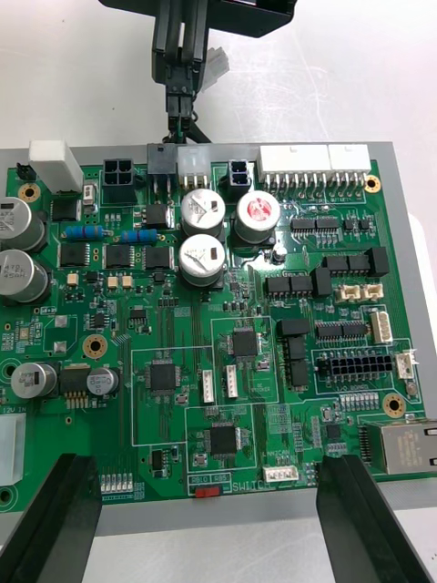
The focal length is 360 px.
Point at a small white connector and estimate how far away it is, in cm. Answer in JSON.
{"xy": [381, 326], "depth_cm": 14.7}
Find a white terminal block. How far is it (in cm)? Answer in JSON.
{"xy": [55, 165], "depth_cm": 13.7}
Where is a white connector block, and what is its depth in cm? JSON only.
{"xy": [340, 157], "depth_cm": 15.9}
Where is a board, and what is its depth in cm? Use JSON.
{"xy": [138, 440], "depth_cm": 13.4}
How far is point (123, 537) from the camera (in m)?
0.26
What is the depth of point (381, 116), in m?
0.37
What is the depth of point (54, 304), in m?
0.14
